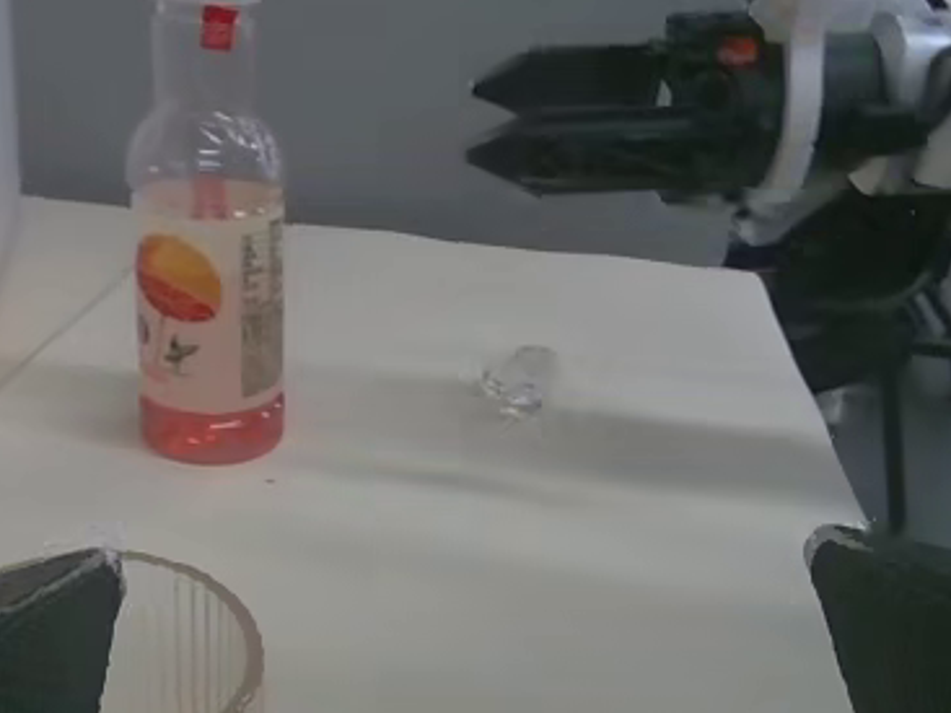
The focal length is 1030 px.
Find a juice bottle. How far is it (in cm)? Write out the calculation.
Position in the image: (206, 169)
Endpoints: (133, 201), (281, 199)
Apparent size = sqrt((281 - 133)^2 + (201 - 199)^2) = 148 px
Physical size ≈ 5.7 cm
Distance = focal length * physical size / apparent size = 1030 * 5.7 / 148 = 39.7 cm
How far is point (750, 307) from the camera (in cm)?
63.4
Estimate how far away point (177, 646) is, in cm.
21.4
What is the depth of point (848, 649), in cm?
9.3
